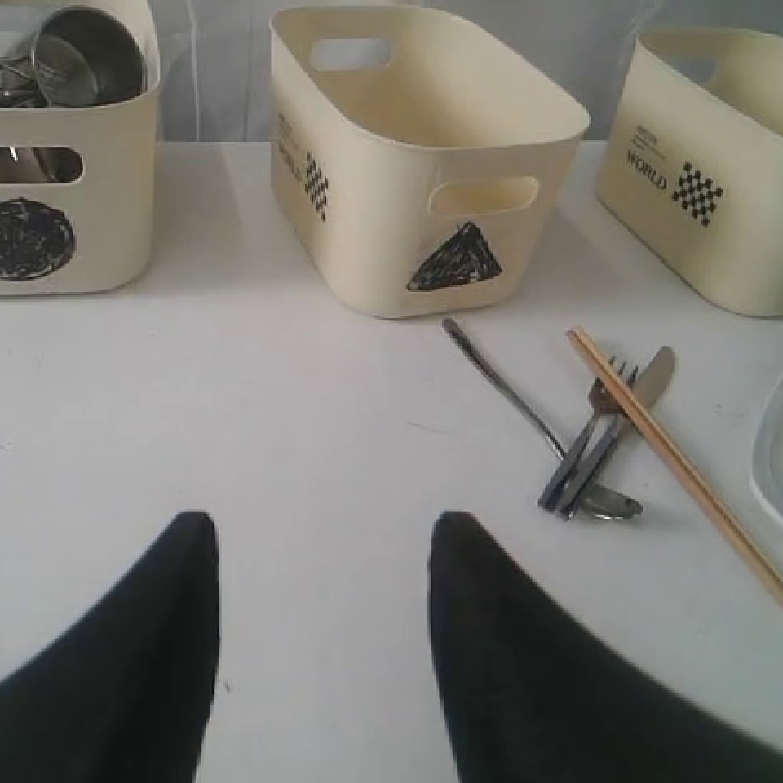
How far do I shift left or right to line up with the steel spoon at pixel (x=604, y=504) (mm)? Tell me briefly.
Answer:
Probably 158mm to the right.
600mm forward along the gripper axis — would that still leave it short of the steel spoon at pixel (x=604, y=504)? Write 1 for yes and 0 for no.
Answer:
0
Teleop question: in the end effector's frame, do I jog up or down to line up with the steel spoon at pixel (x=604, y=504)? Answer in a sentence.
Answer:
Go down.
